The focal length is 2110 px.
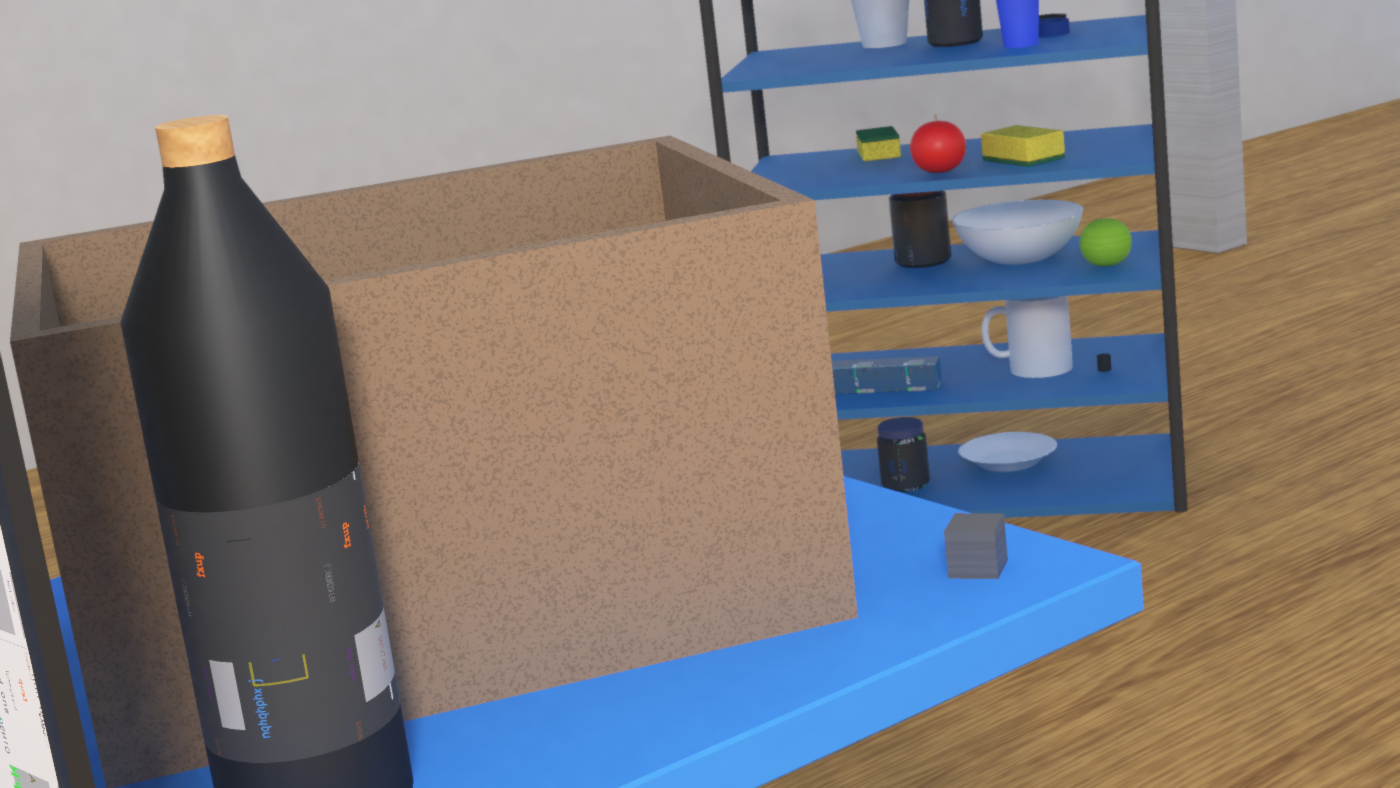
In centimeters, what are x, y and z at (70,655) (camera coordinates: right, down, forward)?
(-34.9, 14.5, 116.6)

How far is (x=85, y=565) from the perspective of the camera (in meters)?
0.966

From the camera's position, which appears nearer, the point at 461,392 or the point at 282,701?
the point at 282,701

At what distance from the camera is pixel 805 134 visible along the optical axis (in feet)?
15.075

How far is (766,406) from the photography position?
104.4 cm

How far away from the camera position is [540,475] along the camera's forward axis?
3.341 ft

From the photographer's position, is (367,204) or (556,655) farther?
(367,204)

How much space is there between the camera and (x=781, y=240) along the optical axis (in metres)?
1.025

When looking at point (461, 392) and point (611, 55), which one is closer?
point (461, 392)

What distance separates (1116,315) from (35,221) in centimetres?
195.7

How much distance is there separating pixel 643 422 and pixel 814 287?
0.107 meters

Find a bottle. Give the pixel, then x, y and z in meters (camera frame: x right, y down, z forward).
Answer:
[259,485], at (-0.182, 0.038, 0.872)

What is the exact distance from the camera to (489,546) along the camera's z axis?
1.020 meters

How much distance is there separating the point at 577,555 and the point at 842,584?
0.465 feet

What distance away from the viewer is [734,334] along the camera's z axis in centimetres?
103.0

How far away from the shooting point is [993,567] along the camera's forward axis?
1.113 metres

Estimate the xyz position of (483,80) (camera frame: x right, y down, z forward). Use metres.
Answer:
(-0.426, -0.616, 4.139)

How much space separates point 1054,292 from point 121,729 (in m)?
2.020
